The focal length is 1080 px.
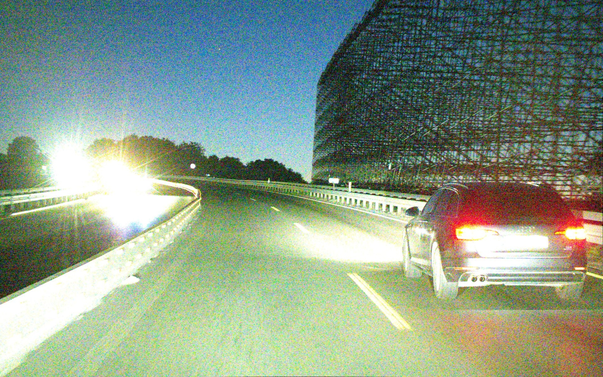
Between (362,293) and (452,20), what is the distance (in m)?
49.0

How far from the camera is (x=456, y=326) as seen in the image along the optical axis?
1096 centimetres

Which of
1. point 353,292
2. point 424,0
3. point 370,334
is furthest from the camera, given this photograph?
point 424,0

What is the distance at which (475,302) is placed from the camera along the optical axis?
11956 mm

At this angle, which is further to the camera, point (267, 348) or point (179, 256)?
point (179, 256)

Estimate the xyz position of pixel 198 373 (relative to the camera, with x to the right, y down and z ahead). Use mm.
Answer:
(-773, 1445, 8287)

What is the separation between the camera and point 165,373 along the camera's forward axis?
27.2ft

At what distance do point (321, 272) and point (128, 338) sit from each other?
23.9 ft

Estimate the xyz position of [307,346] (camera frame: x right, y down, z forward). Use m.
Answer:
(0.07, 1.42, 9.53)

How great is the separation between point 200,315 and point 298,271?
17.4ft

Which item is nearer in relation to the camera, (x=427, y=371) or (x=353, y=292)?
(x=427, y=371)

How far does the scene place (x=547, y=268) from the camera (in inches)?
448

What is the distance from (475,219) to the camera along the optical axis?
11.5 m

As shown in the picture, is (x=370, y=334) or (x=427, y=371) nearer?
(x=427, y=371)

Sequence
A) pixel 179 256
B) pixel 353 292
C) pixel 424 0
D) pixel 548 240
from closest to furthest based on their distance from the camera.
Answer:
pixel 548 240, pixel 353 292, pixel 179 256, pixel 424 0

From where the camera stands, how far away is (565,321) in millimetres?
11433

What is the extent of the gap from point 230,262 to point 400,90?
193 feet

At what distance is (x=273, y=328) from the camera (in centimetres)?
1073

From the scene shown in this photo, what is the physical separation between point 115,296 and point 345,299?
2.84m

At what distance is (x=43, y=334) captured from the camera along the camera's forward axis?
31.0ft

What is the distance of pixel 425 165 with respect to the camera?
6312 centimetres

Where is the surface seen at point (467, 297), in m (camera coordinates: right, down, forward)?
(1.87, 1.25, 11.99)

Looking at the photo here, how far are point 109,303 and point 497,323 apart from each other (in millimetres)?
4542
